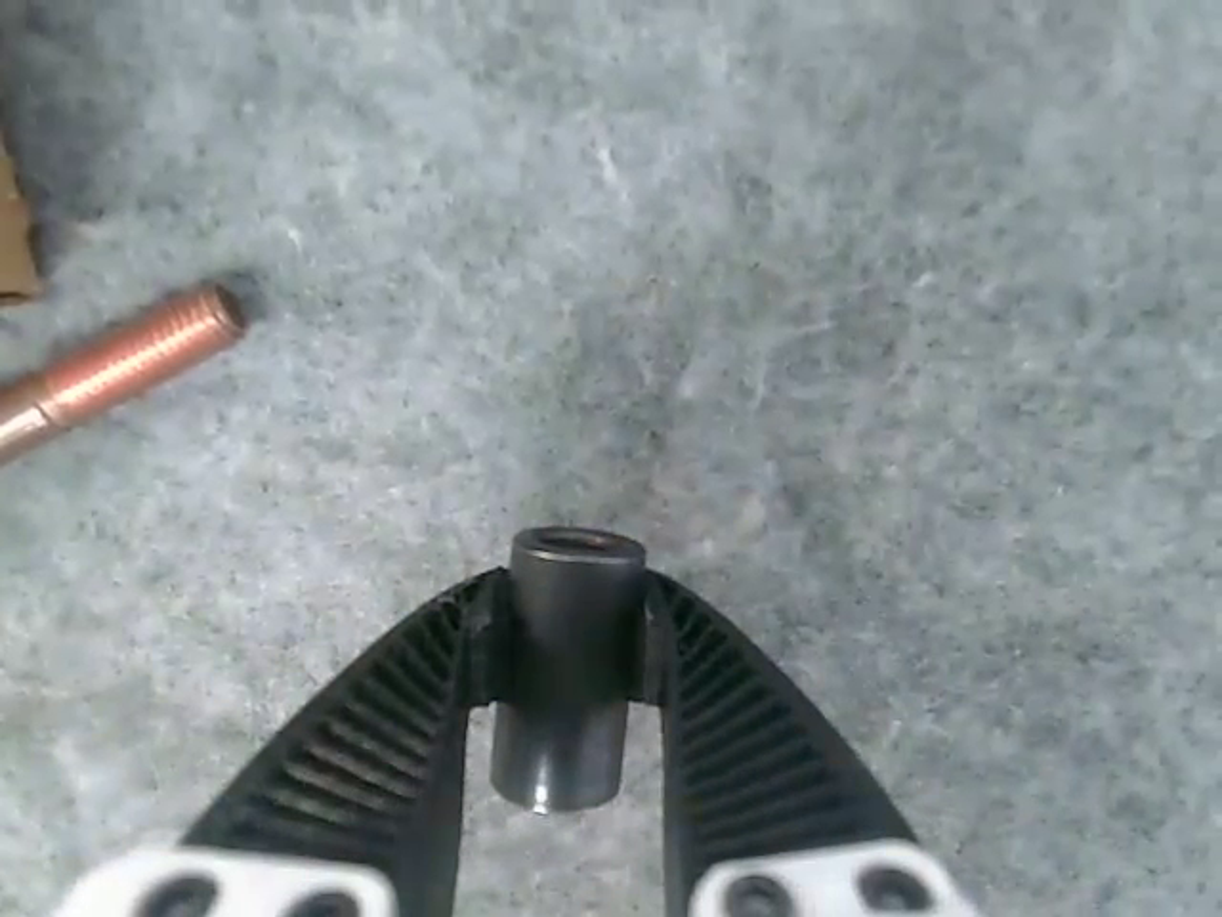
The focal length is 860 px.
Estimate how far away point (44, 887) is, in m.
0.153
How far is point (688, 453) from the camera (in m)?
0.139
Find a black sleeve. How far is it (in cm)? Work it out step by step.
Position in the image: (568, 669)
Opposite edges: (560, 810), (586, 529)
Span in the image = sqrt((586 - 560)**2 + (810 - 529)**2) = 282 px
Physical span ~ 3.9 cm
Distance from the camera = focal length * physical span / span in the image = 860 * 3.9 / 282 = 11.9 cm
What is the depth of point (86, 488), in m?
0.140
